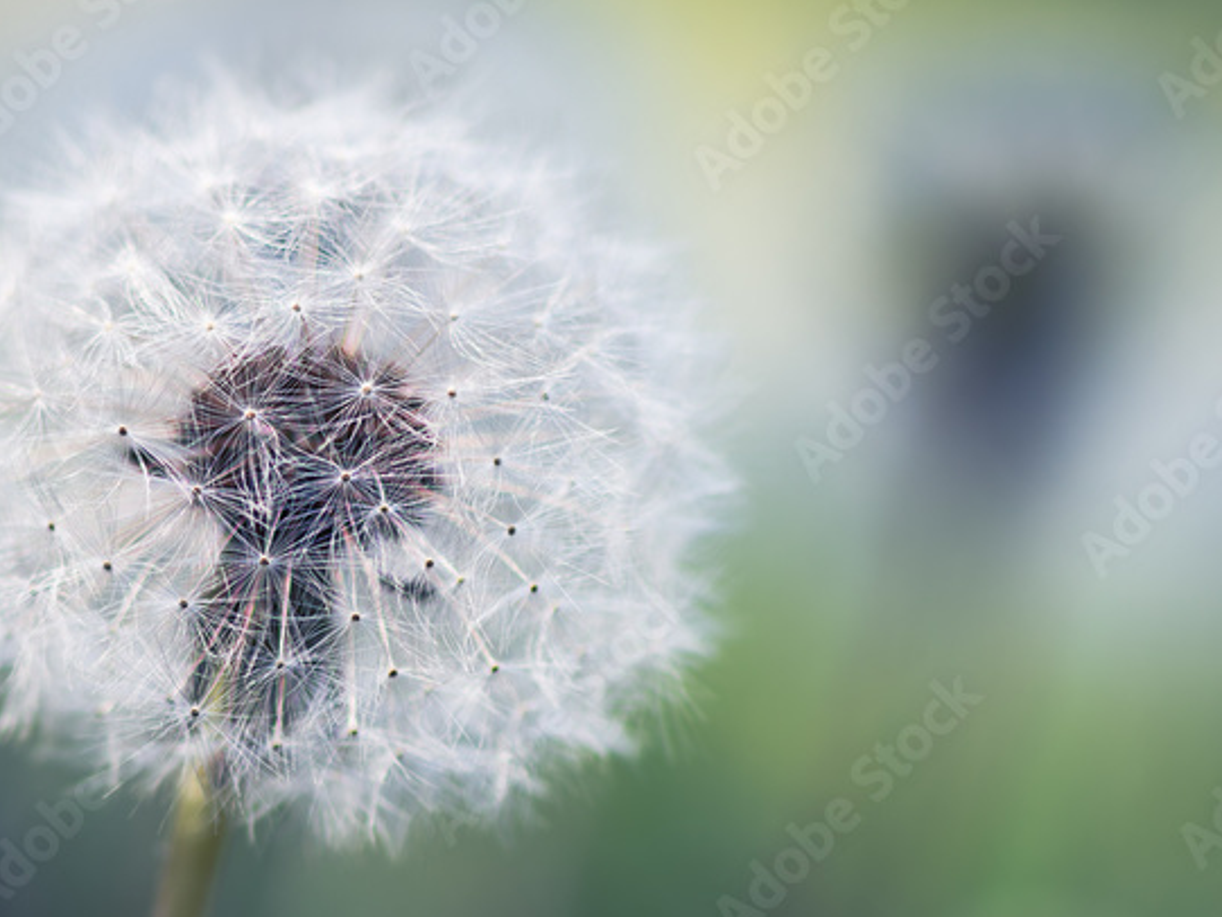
**25 mm of clearance, enough for the dark center of seed head? True or false?**
true

